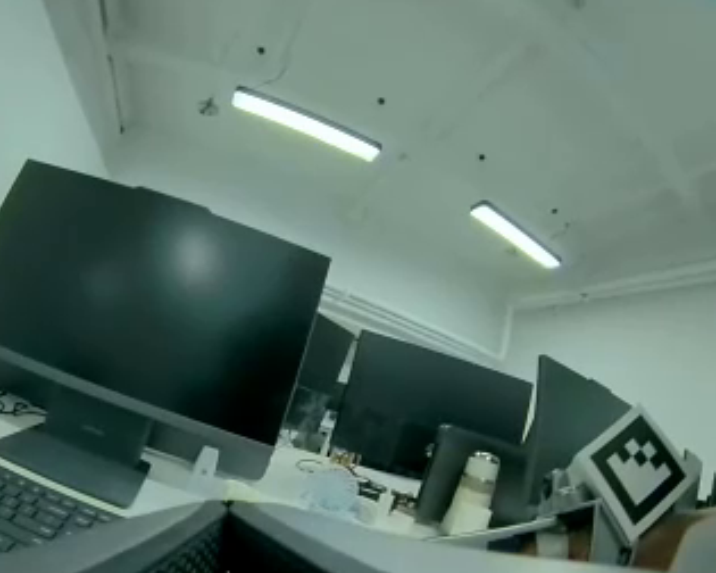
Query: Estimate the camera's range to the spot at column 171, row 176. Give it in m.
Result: About 3.071m.
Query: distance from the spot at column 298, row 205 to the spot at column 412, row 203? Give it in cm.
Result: About 125.4cm.
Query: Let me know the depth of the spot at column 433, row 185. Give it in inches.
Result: 146.2in.
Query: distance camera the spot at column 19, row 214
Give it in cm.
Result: About 34.3cm.
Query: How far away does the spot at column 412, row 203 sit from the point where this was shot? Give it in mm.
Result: I'd estimate 3971mm.
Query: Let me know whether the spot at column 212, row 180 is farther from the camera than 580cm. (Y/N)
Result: N
